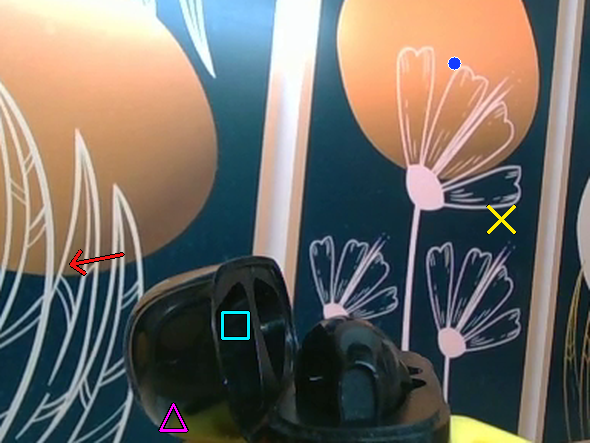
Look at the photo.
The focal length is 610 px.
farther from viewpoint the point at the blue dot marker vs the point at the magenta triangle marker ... point at the blue dot marker
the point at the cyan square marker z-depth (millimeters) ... 77
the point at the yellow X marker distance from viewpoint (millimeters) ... 667
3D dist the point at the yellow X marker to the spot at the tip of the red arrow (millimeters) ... 445
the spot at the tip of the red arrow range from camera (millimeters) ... 487
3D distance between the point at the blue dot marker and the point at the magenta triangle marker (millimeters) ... 613
